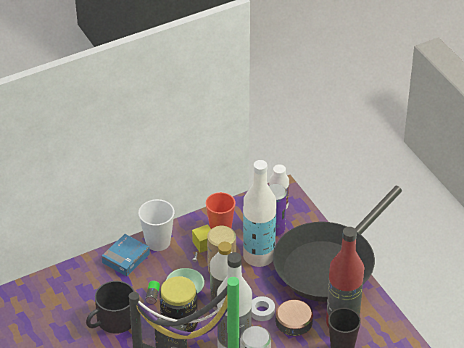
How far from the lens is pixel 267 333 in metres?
3.184

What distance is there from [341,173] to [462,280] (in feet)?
1.978

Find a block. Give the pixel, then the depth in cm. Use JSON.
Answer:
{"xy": [201, 238], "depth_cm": 349.7}

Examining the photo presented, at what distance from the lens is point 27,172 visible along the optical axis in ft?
11.786

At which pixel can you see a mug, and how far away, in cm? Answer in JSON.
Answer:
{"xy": [112, 307], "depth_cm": 339.0}

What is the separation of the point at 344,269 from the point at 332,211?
1655 millimetres

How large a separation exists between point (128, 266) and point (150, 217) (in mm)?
144

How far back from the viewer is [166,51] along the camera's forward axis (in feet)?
11.695

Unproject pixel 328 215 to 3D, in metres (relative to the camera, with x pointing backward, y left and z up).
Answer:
(-4.835, -0.320, -0.138)

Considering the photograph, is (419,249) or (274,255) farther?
(419,249)

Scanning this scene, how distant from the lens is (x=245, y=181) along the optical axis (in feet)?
13.200

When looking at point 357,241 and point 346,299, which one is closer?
point 346,299

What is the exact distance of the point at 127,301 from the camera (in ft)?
11.121

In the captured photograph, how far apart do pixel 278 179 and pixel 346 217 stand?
1313 mm

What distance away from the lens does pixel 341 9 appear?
18.443 ft

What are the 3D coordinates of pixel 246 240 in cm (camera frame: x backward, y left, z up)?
(-344.3, -3.5, -15.6)

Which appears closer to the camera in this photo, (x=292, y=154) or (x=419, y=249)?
(x=419, y=249)

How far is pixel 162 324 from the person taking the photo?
3.132 m

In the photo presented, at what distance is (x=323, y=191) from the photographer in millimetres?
4918
